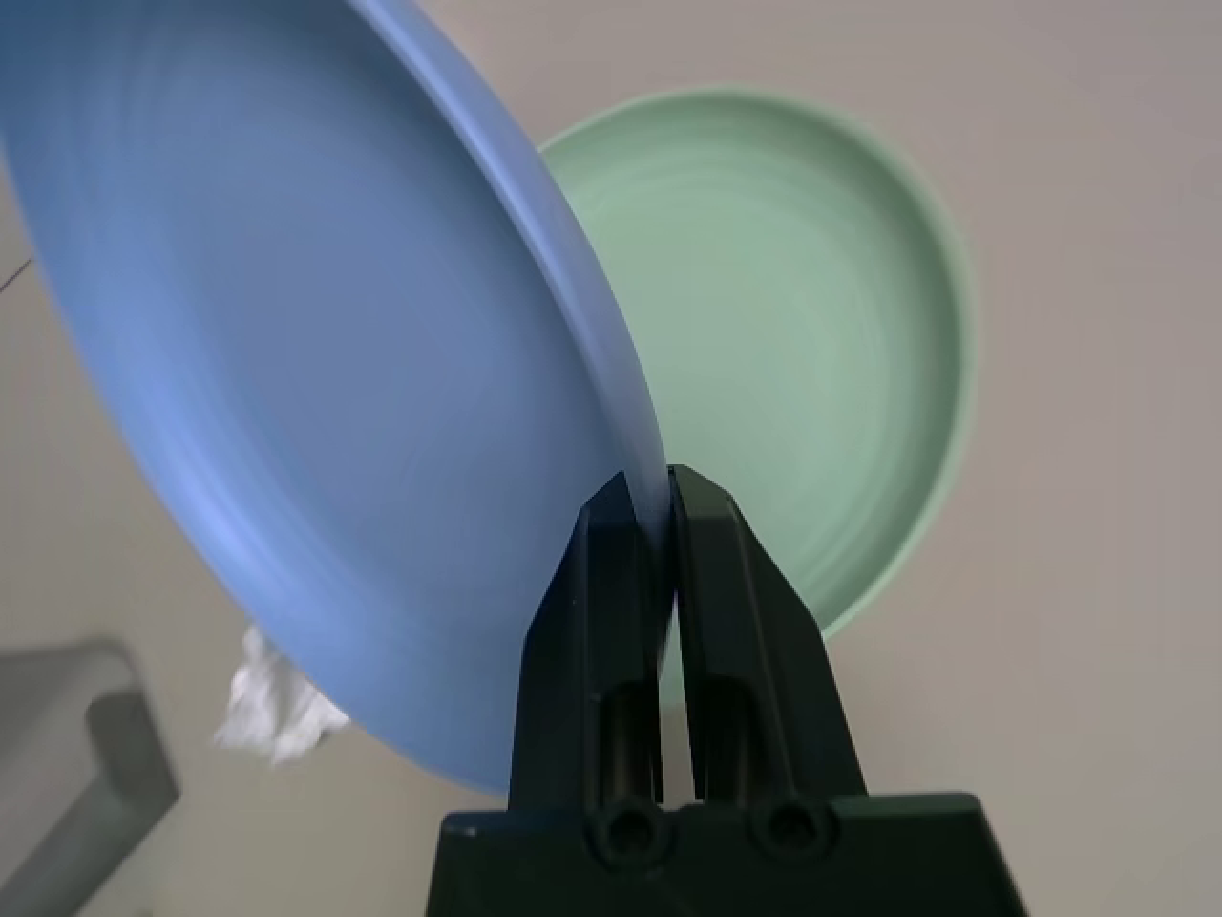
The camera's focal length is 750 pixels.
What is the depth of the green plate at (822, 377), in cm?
24.2
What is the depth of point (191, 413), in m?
0.196
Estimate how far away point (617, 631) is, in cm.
9.0
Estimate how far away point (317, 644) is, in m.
0.197
